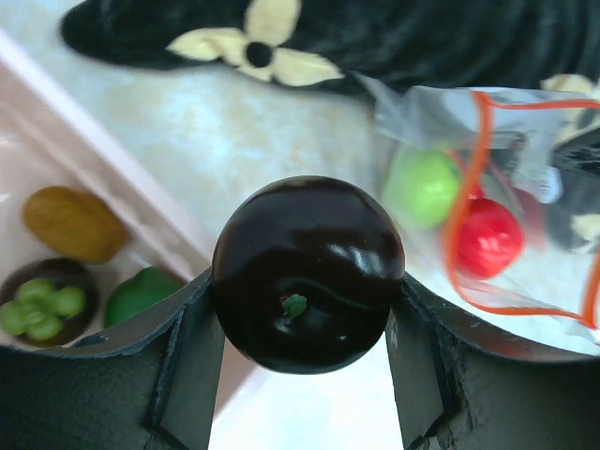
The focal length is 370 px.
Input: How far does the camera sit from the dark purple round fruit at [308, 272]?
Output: Approximately 10.5 centimeters.
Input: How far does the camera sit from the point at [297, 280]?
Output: Approximately 10.7 centimeters.
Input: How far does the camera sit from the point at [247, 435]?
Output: Approximately 33.4 centimeters.
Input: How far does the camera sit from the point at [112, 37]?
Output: Approximately 30.8 centimeters.
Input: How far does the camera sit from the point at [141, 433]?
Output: Approximately 7.2 centimeters.
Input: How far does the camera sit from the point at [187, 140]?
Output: Approximately 36.2 centimeters.
